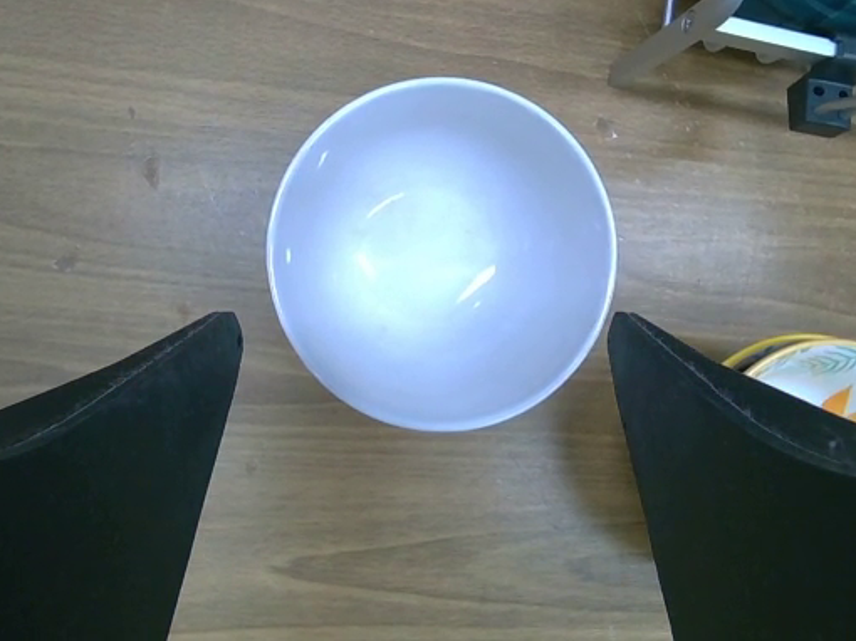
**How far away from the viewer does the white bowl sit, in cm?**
26.1

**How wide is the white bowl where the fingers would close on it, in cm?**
11.4

